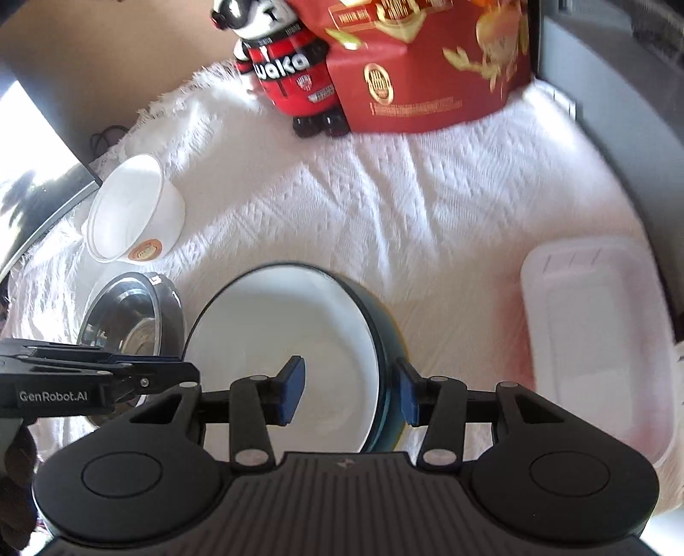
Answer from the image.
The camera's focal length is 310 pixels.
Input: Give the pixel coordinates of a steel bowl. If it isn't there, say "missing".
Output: (128,317)
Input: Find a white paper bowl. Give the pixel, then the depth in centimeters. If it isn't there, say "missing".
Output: (128,214), 35.7 cm
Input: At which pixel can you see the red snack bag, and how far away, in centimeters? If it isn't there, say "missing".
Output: (432,64), 23.8 cm
